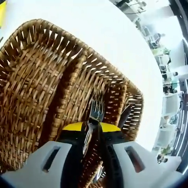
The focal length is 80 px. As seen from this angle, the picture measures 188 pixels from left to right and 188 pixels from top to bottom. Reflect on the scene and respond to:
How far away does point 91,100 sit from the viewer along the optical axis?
137 millimetres

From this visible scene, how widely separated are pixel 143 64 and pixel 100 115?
32.1 cm

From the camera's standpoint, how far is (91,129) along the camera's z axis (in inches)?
5.03

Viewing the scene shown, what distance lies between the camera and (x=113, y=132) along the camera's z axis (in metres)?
0.087

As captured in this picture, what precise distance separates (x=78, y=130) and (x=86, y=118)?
43 millimetres

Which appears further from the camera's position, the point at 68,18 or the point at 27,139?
the point at 68,18

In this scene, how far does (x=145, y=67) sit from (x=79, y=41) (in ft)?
1.122

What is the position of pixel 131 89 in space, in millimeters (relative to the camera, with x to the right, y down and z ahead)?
(77, -8, 157)

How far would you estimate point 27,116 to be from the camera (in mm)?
81

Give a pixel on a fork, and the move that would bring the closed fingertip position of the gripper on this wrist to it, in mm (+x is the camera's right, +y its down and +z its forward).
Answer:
(95, 113), offset (-3, -15, -3)

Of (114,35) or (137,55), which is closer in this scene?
(114,35)

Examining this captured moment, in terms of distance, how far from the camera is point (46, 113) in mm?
96

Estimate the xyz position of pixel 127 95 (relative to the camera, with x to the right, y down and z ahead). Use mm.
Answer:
(78, 4, 181)

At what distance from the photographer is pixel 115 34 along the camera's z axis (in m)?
0.199

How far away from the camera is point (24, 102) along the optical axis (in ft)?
0.259

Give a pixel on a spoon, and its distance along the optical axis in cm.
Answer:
(124,115), 16.6 cm

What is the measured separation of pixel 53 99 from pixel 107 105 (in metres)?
0.088

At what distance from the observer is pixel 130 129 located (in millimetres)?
164

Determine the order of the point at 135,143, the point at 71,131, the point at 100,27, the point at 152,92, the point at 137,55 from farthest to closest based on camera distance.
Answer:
the point at 152,92 > the point at 137,55 > the point at 100,27 > the point at 71,131 > the point at 135,143
